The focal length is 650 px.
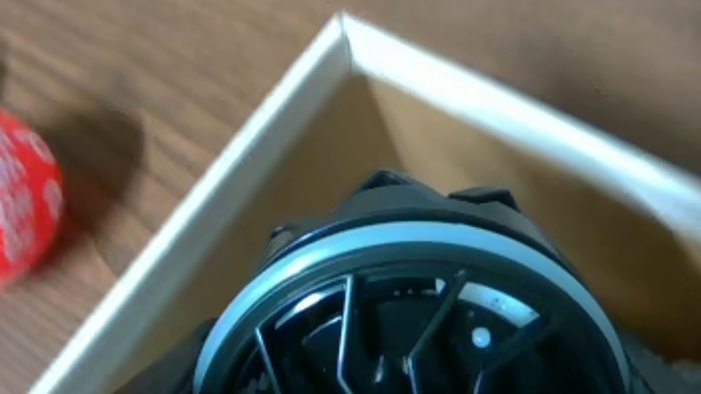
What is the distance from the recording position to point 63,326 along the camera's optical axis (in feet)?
0.767

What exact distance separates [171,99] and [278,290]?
199 mm

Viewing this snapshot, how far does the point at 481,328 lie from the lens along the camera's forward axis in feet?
0.238

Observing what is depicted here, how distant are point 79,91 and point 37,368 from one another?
10.8cm

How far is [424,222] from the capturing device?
0.245ft

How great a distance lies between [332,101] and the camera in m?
0.123

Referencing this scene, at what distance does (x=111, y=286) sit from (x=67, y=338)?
2.2 cm

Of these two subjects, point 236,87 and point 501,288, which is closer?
point 501,288

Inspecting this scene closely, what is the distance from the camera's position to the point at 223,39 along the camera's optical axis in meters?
0.263

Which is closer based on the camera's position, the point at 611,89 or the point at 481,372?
the point at 481,372

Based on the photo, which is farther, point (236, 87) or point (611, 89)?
point (236, 87)

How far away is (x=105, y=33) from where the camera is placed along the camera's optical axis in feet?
0.921

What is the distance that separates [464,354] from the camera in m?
0.073

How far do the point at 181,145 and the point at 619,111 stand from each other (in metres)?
0.157

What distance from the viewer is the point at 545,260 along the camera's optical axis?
7.2 cm

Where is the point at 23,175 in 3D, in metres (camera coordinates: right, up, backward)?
(-0.099, 0.007, -0.208)

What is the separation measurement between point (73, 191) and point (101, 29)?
75 millimetres

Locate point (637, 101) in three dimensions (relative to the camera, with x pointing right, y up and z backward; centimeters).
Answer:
(9.6, 3.2, -20.7)

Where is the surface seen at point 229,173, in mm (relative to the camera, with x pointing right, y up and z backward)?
(-21, 4, -120)

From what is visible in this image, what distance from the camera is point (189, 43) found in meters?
0.266

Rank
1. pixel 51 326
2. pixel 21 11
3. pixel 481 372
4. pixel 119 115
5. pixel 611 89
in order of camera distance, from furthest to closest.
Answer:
pixel 21 11 → pixel 119 115 → pixel 51 326 → pixel 611 89 → pixel 481 372

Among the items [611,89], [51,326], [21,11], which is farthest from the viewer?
[21,11]
